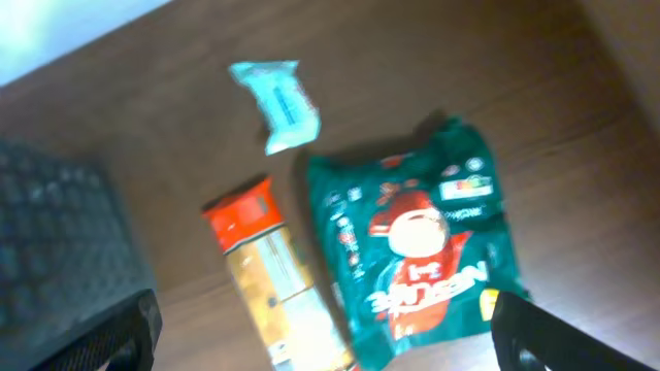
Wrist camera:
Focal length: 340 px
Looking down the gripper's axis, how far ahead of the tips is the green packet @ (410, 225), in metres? 0.211 metres
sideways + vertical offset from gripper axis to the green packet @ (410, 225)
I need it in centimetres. 8.1 centimetres right, 10.2 centimetres down
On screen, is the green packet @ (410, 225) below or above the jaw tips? above
